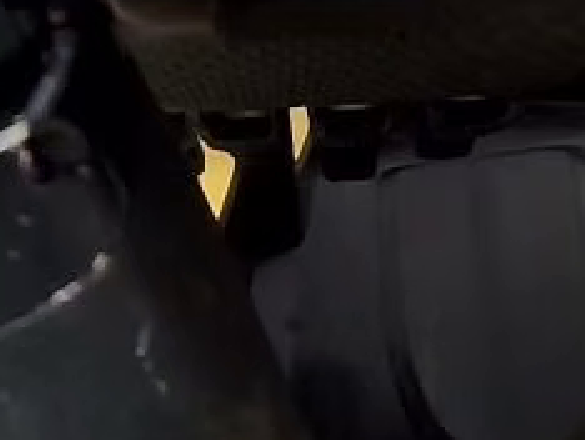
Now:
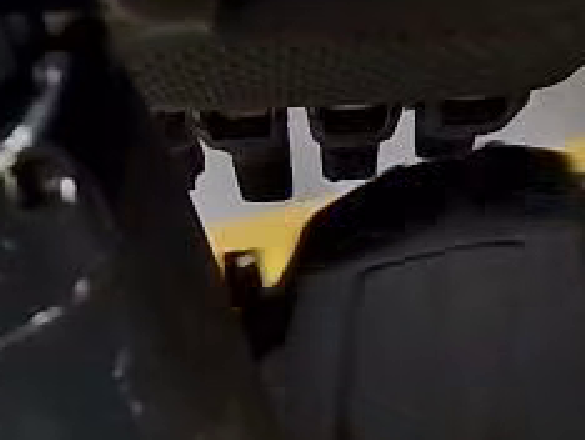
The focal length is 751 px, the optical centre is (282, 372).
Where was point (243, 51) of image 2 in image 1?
on the gripper
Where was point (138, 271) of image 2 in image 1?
on the gripper
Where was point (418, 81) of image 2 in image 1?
on the gripper
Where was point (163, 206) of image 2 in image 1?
on the gripper
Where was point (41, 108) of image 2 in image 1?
on the gripper
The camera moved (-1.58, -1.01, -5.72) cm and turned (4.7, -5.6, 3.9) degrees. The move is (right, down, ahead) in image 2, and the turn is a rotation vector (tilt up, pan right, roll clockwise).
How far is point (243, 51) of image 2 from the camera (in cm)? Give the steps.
Same point in image 1: it moves with the camera, so can't triangulate
Depth ≈ 6.7 cm
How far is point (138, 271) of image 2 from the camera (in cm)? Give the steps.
Same point in image 1: it moves with the camera, so can't triangulate
Depth ≈ 6.0 cm
